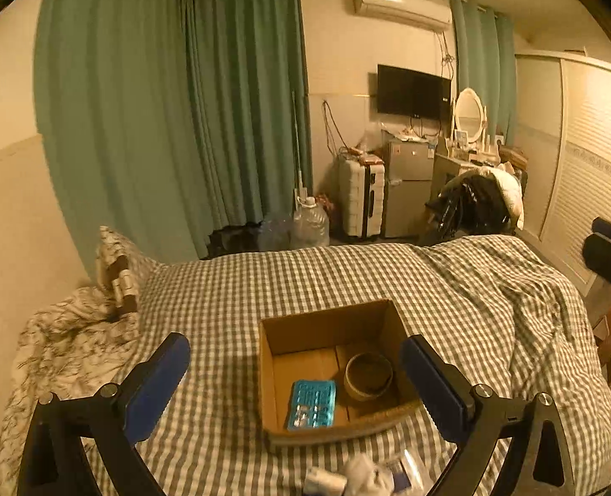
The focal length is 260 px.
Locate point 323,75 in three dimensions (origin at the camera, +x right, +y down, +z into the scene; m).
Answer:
(0.160, -1.398, 1.761)

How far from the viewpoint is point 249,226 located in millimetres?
2329

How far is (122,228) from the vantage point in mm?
865

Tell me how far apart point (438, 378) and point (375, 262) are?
591 millimetres

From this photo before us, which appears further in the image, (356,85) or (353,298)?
(356,85)

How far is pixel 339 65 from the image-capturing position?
1713mm

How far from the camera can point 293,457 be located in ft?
0.958

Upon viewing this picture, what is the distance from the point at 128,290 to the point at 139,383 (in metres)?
0.485

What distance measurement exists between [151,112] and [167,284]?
1.059 m

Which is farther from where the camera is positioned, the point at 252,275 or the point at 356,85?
the point at 356,85

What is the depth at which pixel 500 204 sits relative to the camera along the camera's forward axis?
1088mm

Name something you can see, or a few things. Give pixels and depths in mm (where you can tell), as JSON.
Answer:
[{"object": "open cardboard box", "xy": [327, 317], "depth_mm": 409}, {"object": "water jug", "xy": [310, 222]}, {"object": "blue blister pack", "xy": [312, 403], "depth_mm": 359}, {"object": "pillow", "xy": [116, 265], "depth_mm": 452}, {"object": "brown cardboard tape roll", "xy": [367, 376], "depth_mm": 390}]

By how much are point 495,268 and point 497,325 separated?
22.0cm

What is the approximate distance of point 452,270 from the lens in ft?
2.014

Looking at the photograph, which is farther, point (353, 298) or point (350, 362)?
point (353, 298)

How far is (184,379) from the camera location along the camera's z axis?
0.391m

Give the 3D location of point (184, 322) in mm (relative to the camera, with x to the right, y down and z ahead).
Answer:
(-268, 162, 512)

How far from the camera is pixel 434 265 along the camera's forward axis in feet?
2.100
